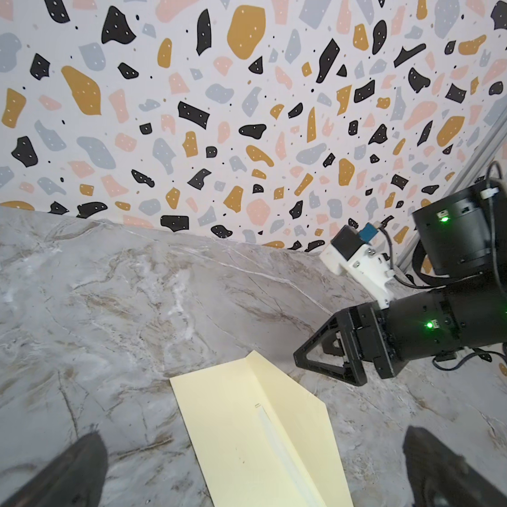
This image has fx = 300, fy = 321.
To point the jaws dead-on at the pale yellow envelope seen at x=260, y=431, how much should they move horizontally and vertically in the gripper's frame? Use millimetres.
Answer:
Right 8 mm, down 218 mm.
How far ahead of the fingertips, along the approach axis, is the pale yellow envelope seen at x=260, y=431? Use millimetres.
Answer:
About 178 mm.
